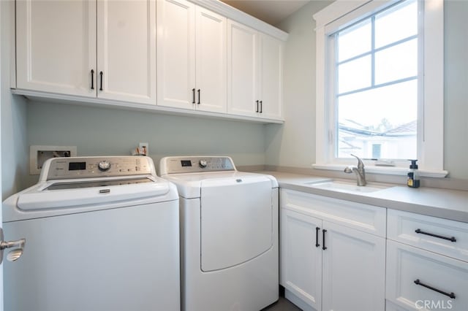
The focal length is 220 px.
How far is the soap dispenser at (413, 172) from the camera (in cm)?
140.5
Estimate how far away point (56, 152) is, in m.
1.480
